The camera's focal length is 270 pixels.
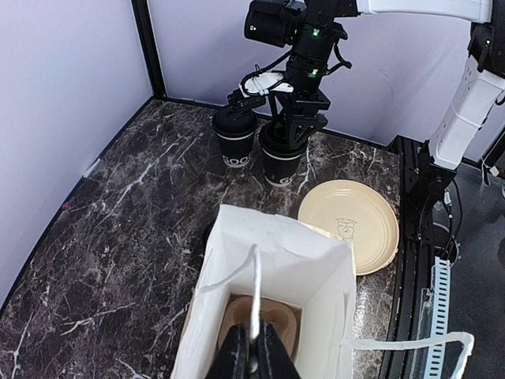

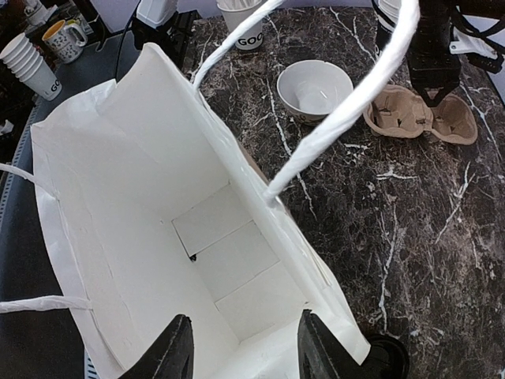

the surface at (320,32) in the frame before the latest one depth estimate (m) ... 0.304
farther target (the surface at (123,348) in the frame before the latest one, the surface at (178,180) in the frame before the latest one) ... surface at (178,180) in the frame before the latest one
